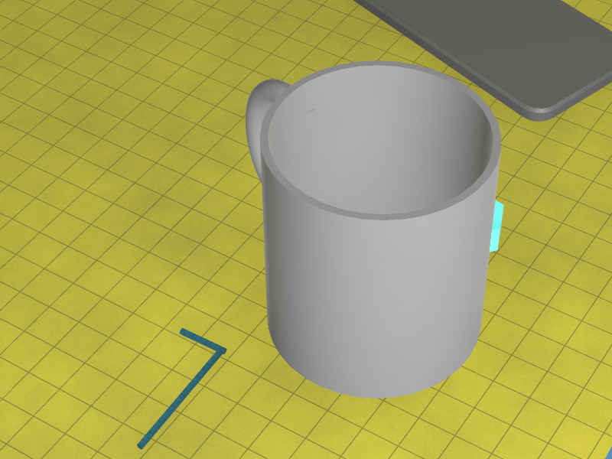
the camera and the mug located at (372, 269) less than 1000 millimeters apart?
Options: Yes | No
Yes
What's the length of the vector from the mug located at (372, 269) to the hex key located at (189, 386)?
Options: 179 millimeters | 100 millimeters | 318 millimeters
100 millimeters
What's the range from the camera to point (258, 198)?
Options: 1028 millimeters | 662 millimeters
662 millimeters
Find the distance between point (480, 129) and point (326, 82).
Options: 194 millimeters | 63 millimeters | 36 millimeters | 110 millimeters
63 millimeters
Say which is more distant from the camera: point (248, 89) or point (480, 129).
Options: point (480, 129) | point (248, 89)
point (248, 89)
If I drew a straight line from point (126, 256) to point (587, 432), how long would it be?
Options: 210 millimeters | 336 millimeters
210 millimeters
